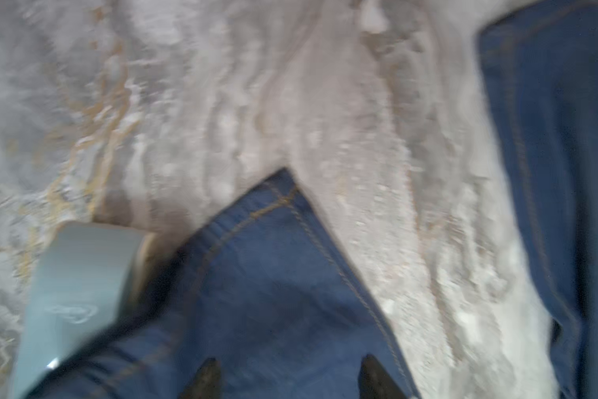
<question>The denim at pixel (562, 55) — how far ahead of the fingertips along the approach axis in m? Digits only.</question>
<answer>0.143</answer>
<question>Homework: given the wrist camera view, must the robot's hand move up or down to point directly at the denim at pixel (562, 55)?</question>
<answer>up</answer>
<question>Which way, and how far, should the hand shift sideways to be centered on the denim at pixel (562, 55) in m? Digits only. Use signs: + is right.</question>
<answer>0.183</answer>
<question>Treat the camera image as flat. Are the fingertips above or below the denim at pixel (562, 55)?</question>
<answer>below</answer>
